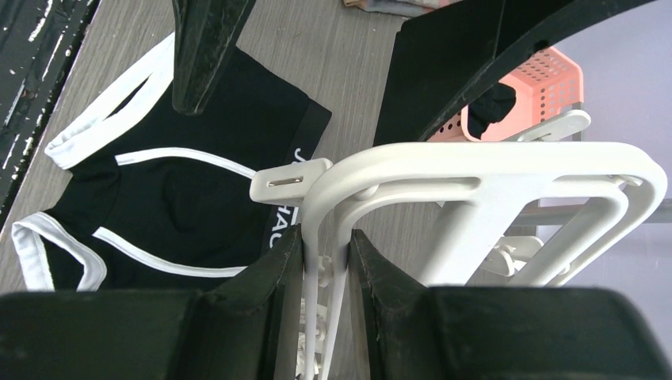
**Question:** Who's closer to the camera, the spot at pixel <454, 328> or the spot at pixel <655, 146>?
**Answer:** It looks like the spot at pixel <454, 328> is nearer.

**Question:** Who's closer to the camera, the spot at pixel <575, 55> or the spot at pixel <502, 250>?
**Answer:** It looks like the spot at pixel <502, 250> is nearer.

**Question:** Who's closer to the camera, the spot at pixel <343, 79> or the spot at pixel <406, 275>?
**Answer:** It looks like the spot at pixel <406, 275> is nearer.

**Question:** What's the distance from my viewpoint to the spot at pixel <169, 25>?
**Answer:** Somewhere near 335 millimeters.

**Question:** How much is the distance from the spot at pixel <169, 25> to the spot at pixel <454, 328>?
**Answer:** It comes to 391 millimeters.

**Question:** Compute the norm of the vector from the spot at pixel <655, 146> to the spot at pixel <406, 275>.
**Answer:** They're about 660 millimeters apart.

